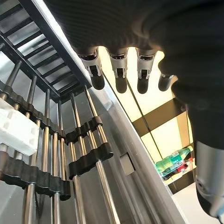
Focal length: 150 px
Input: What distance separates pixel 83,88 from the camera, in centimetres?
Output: 45.8 cm
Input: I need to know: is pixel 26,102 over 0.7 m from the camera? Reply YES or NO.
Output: NO
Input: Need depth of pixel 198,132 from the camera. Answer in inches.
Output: 2.8 in
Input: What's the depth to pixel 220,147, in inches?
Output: 2.6 in
